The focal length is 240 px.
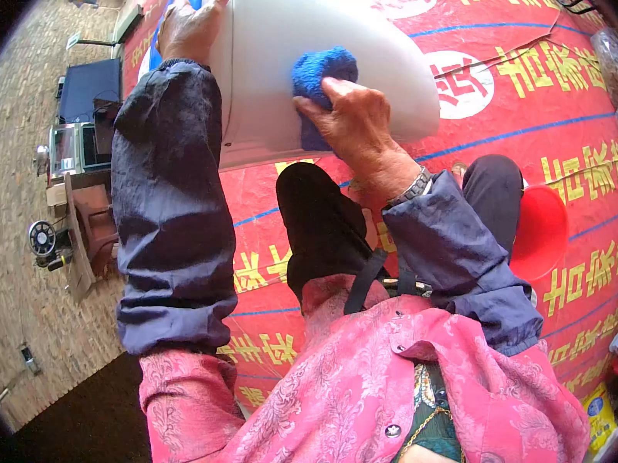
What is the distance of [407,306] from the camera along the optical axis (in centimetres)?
26.4

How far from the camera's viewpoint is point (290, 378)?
17.9cm

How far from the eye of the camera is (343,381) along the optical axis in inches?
6.58

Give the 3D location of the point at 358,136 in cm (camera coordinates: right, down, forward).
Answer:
(4.7, -9.2, 21.5)

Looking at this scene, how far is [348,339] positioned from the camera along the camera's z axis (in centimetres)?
22.5

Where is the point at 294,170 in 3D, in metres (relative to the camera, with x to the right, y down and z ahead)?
(-0.035, -0.142, 0.541)

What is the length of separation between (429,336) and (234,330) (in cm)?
142.9

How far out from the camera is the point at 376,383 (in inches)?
6.26

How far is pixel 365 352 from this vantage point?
0.19 m

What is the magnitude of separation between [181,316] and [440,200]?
246mm

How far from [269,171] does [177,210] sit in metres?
0.90

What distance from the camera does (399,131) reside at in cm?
83.2

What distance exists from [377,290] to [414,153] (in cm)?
68.6

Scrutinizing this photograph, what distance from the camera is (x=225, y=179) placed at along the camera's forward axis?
119.1cm

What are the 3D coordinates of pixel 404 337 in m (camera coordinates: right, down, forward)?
(0.092, 0.102, 0.201)

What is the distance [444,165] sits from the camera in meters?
0.78
